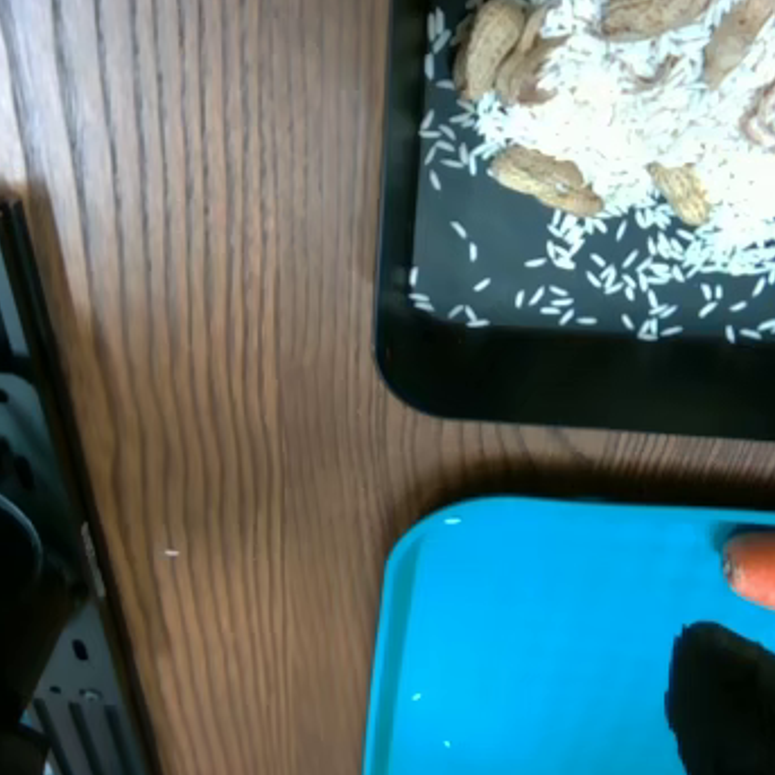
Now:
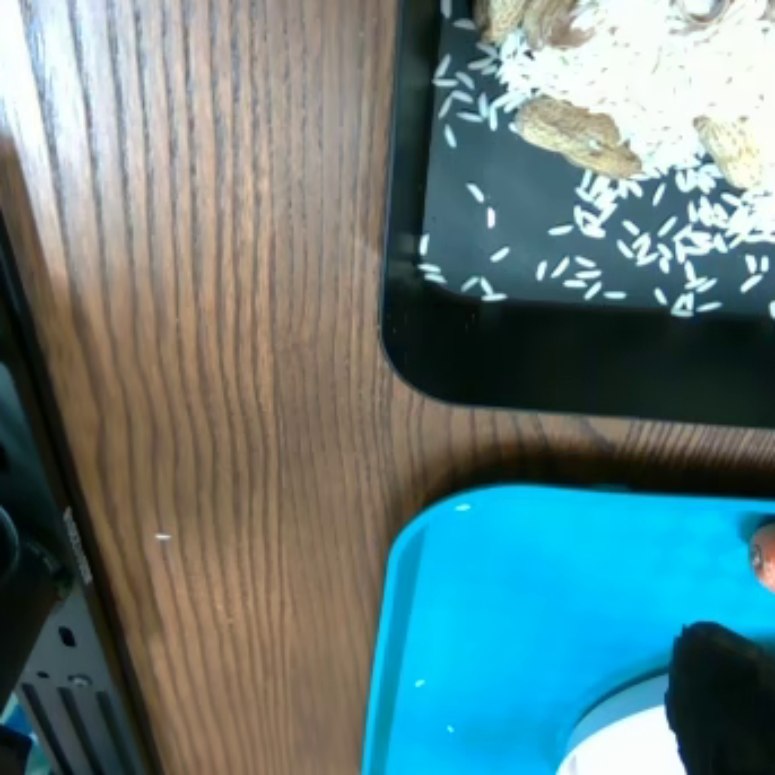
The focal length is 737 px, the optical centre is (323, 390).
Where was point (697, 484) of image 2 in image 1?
[671, 497]
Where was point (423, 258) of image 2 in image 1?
[413, 288]
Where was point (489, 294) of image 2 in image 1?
[473, 321]
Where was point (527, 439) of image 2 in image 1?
[511, 454]
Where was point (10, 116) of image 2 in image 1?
[44, 163]
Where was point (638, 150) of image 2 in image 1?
[600, 191]
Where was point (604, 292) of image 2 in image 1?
[576, 318]
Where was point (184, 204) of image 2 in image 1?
[198, 241]
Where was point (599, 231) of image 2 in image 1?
[570, 263]
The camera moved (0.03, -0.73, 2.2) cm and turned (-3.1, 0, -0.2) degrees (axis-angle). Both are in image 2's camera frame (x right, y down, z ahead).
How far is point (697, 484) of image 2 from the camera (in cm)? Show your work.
Match in image 1: (671, 497)
Lens distortion: small
With the camera's turn undone = (671, 497) rotated by (3.1, 0, 0.2) degrees = (668, 458)
Shift in x = 668 - 697 = -29 px
Pixels from centre = 668 - 323 = 345 px
Depth = (focal length * move right - pixels from centre * move ahead) / shift = (737 * 0.03 - 345 * 2.2) / (-29) = (22.11 - 759) / (-29) = -736.89 / (-29) = 25.4 cm
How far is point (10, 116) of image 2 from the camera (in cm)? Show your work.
Match in image 1: (44, 163)
Lens distortion: small
With the camera's turn undone = (44, 163) rotated by (3.1, 0, 0.2) degrees = (40, 118)
Shift in x = 40 - 10 = 30 px
Pixels from centre = 40 - 323 = -283 px
Depth = (focal length * move right - pixels from centre * move ahead) / shift = (737 * 0.03 - (-283) * 2.2) / 30 = (22.11 - (-622.6)) / 30 = 644.71 / 30 = 21.5 cm
